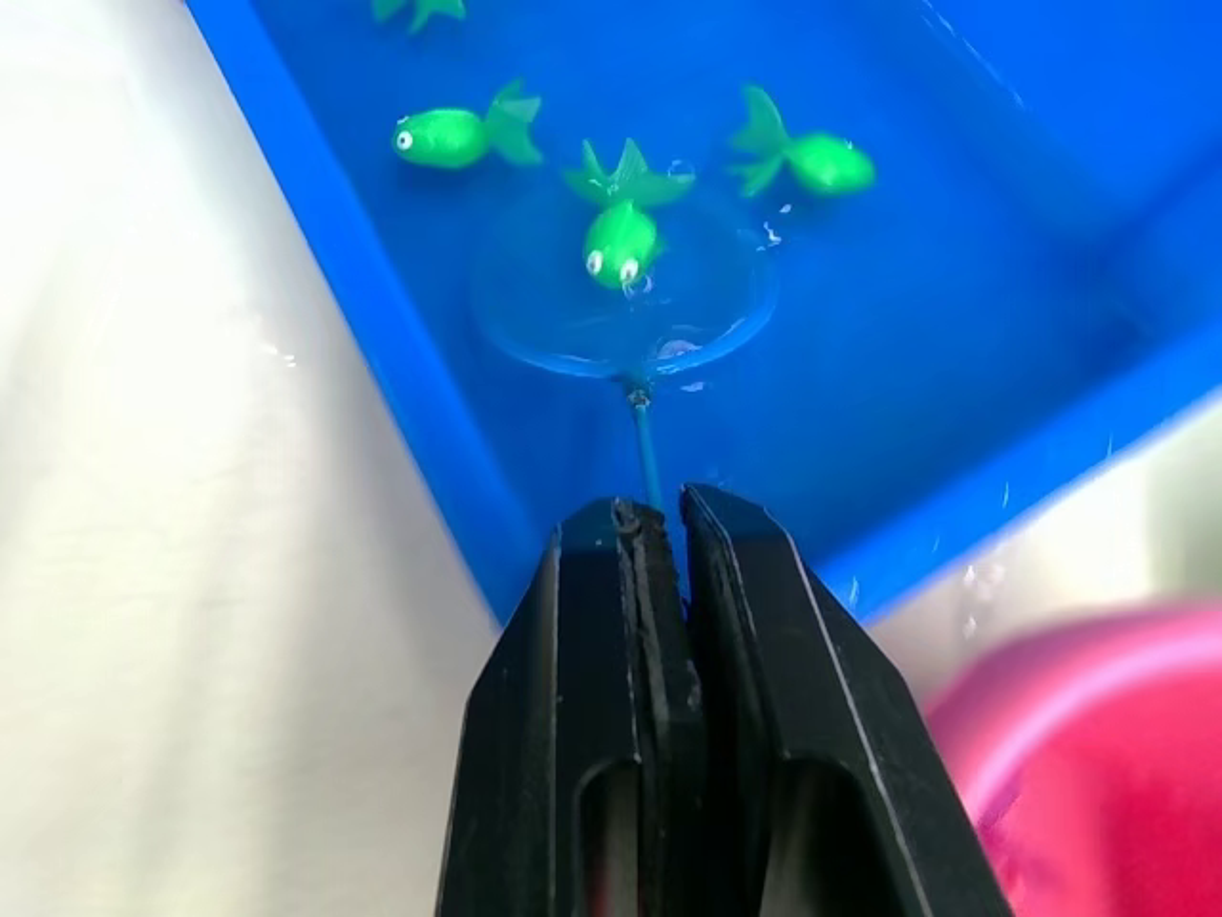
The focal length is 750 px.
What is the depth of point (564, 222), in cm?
17.1
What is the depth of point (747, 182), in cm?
18.2
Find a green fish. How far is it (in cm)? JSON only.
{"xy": [829, 167], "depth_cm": 17.9}
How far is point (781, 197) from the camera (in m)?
0.182
